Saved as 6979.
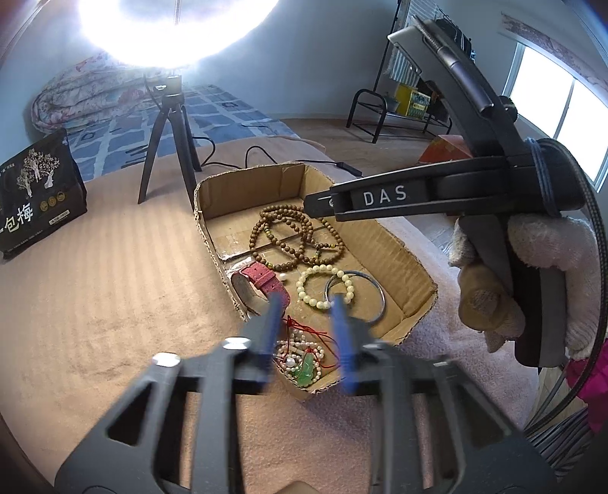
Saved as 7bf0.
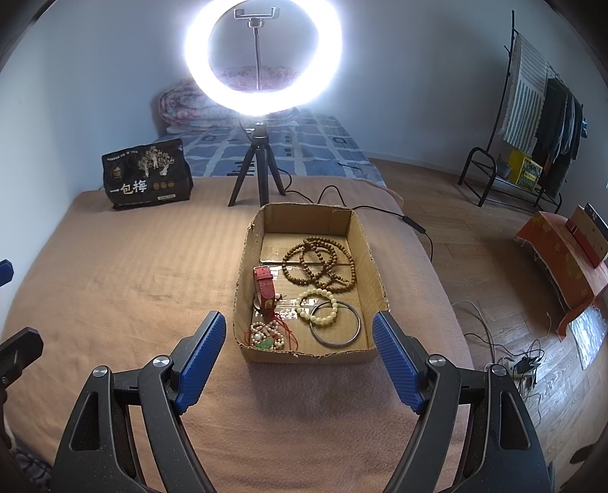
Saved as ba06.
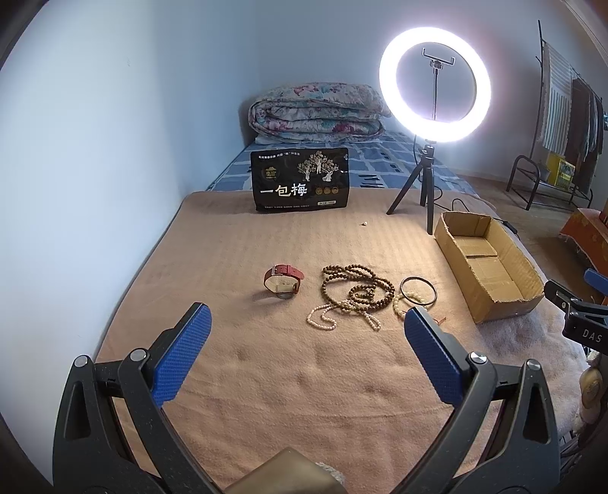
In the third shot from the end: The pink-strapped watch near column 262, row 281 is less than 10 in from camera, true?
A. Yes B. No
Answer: A
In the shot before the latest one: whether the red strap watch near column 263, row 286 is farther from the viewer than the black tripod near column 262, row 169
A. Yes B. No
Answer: B
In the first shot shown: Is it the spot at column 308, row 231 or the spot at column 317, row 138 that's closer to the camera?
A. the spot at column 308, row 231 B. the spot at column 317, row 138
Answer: A
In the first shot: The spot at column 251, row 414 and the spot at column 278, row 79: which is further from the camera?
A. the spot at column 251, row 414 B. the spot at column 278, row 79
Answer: B
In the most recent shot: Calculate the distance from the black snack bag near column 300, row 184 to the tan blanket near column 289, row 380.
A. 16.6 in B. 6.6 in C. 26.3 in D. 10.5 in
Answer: A
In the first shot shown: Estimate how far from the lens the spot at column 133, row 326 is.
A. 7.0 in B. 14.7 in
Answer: A
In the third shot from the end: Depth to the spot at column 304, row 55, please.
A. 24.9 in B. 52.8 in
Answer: B
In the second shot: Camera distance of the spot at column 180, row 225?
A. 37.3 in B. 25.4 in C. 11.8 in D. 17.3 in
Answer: D
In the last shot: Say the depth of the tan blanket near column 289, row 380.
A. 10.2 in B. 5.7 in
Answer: A
